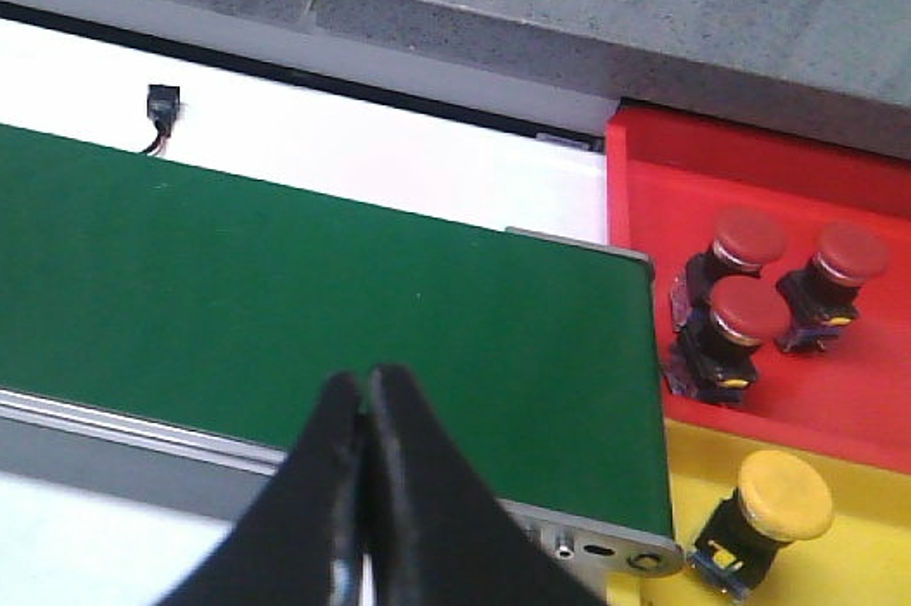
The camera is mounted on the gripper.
**Question:** What's the z-distance of the red button at column 745, row 303 from the camera in mm?
**Answer:** 415

**Question:** What's the z-distance of the red tray at column 846, row 401 from the camera in mm?
**Answer:** 476

**Question:** What's the z-distance of the yellow tray at column 849, row 582 from the camera in mm?
**Answer:** 401

**Question:** What's the z-distance of the yellow button at column 785, row 496 from the camera in mm?
**Answer:** 343

